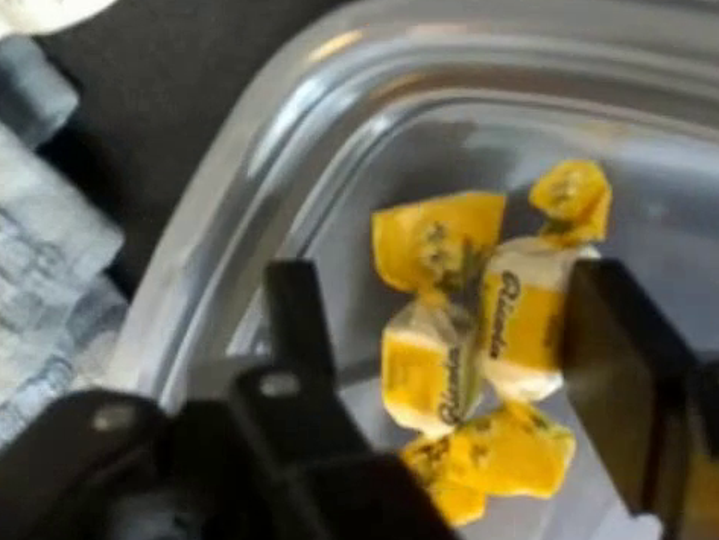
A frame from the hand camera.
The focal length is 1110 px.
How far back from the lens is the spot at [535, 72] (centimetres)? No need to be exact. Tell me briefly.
Its depth is about 16 centimetres.
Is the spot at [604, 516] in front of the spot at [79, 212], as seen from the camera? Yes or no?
No.
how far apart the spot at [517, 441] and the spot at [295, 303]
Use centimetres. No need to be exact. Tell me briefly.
Just about 4 centimetres.
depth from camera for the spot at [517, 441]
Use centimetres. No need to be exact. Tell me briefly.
Roughly 17 centimetres from the viewpoint.
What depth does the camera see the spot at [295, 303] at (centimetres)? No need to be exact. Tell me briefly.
Around 15 centimetres.
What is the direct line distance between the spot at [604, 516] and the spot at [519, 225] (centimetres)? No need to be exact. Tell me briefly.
I'd say 7 centimetres.
